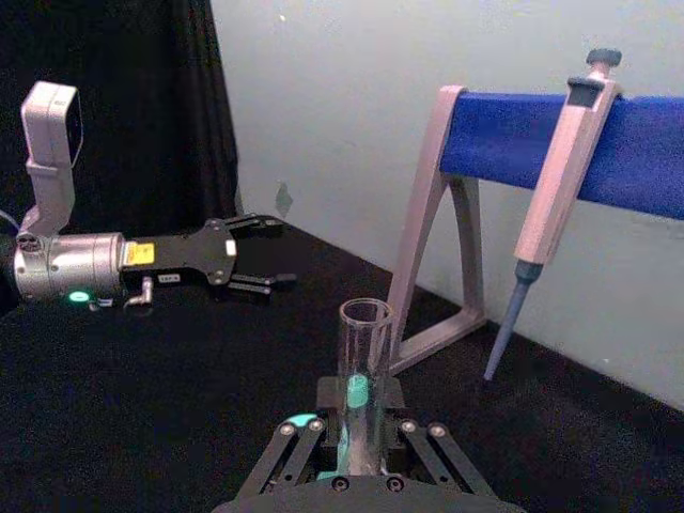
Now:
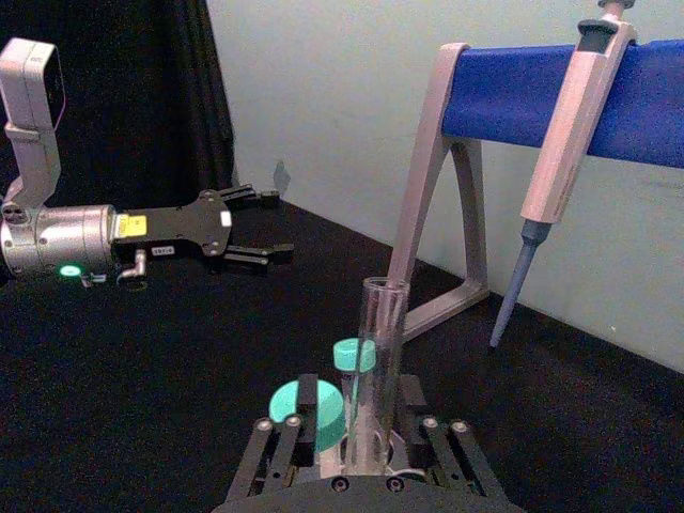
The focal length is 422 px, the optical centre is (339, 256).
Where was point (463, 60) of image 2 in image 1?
[461, 103]
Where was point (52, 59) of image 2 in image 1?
[74, 102]
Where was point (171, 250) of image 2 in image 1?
[177, 278]
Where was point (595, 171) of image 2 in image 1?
[587, 212]
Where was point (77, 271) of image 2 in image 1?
[86, 297]
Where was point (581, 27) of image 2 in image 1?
[570, 83]
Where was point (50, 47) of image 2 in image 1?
[72, 91]
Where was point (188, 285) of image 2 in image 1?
[191, 308]
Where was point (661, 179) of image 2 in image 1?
[651, 218]
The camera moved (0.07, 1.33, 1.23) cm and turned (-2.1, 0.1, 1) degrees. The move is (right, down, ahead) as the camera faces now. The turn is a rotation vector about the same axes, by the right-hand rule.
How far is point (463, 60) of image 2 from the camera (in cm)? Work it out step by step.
In image 1: (461, 103)
Lens distortion: small
With the camera's turn undone = (461, 103) rotated by (2.1, -0.1, -1) degrees = (459, 83)
Shift in y = 83 - 60 = 23 px
Pixels from centre = 83 - 256 = -173 px
Depth = (focal length × move down - pixels from centre × move ahead) / shift = (422 × 1.33 - (-173) × 1.23) / 23 = (561.26 - (-212.79)) / 23 = 774.05 / 23 = 33.7 cm
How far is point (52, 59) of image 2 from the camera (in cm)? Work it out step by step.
In image 1: (74, 102)
Lens distortion: small
With the camera's turn undone = (74, 102) rotated by (2.1, -0.1, -1) degrees = (66, 89)
Shift in y = 89 - 59 = 30 px
Pixels from centre = 89 - 256 = -167 px
Depth = (focal length × move down - pixels from centre × move ahead) / shift = (422 × 1.33 - (-167) × 1.23) / 30 = (561.26 - (-205.41)) / 30 = 766.67 / 30 = 25.6 cm
